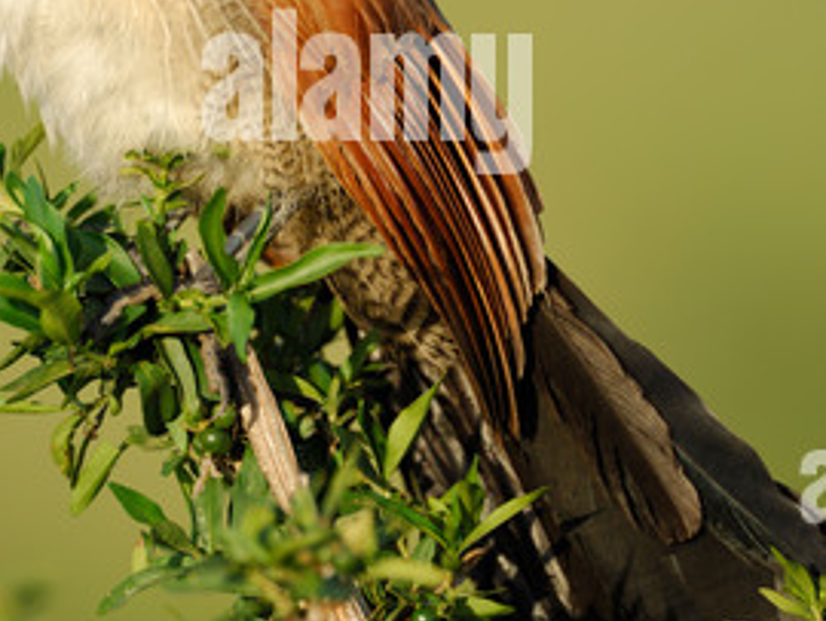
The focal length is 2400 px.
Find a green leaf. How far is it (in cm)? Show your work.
Location: (310, 270)
Opposite edges: (249, 292), (380, 246)
Size in pixels = √((380 - 249)² + (292 - 246)²) = 139 px
Actual size ≈ 3.0 cm
Depth = focal length × actual size / size in pixels = 2400 × 3.0 / 139 = 51.8 cm
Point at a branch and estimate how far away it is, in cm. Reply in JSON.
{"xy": [282, 490], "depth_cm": 50.2}
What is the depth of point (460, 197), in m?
0.65
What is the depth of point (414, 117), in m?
0.65
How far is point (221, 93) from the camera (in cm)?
66.7
